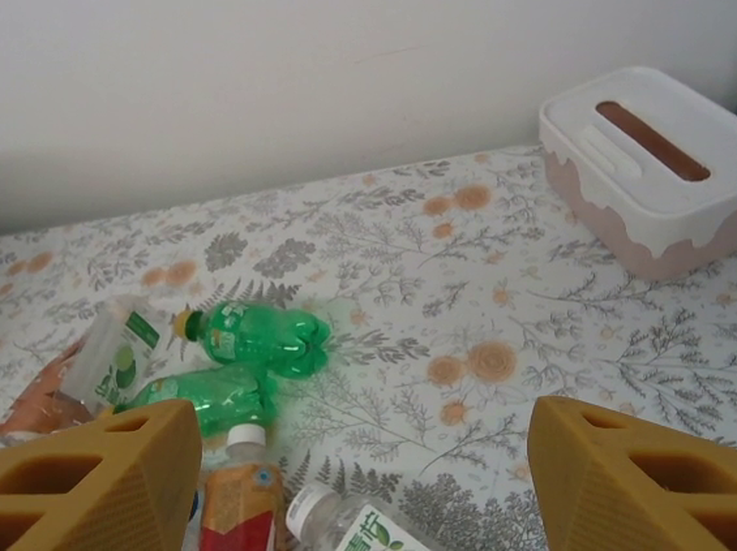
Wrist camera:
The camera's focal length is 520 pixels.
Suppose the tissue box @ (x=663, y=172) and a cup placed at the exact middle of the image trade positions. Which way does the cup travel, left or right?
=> Right.
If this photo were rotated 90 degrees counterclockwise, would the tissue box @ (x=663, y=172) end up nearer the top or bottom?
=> Top.
